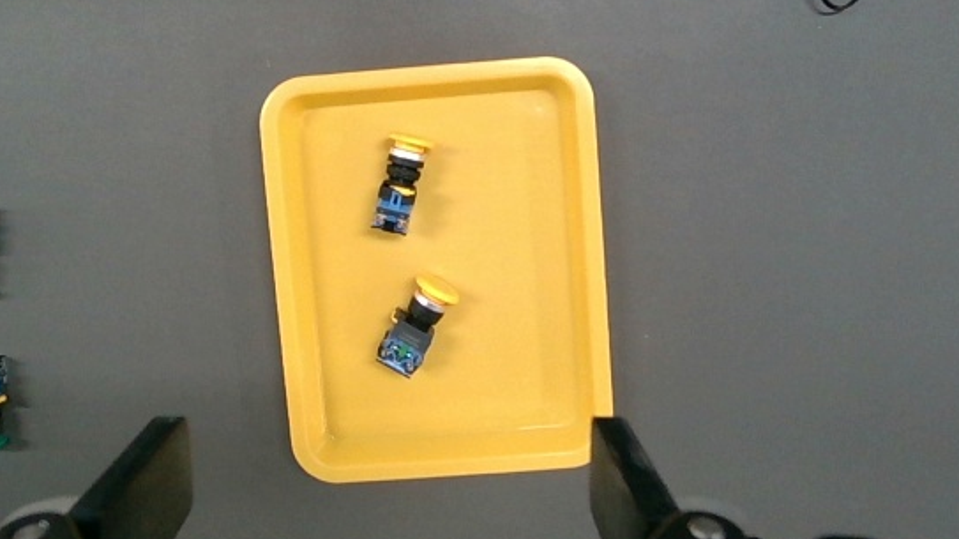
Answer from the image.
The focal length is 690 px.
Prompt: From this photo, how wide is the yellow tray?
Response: Looks like 0.264 m.

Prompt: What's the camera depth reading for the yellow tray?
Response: Depth: 0.582 m.

